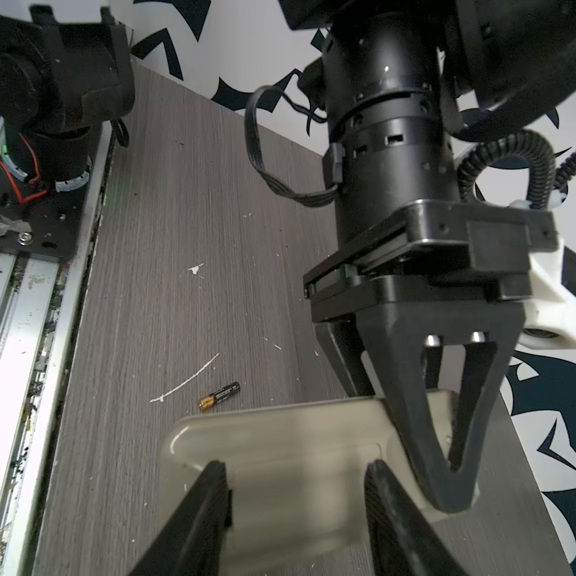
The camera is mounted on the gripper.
<question>In a 180-degree rotated copy of this photo, is the gripper to the right of the metal rail seen at (23, 349)?</question>
<answer>No.</answer>
<question>Suppose the frame were flipped horizontally; would the metal rail seen at (23, 349) then be rightward of the batteries seen at (220, 396)?</question>
<answer>Yes.</answer>
<question>Is the gripper's horizontal pixel coordinate smaller or larger than the batteries seen at (220, 396)'s, when x is measured from the left edge of the camera image?</question>
<answer>Larger.</answer>
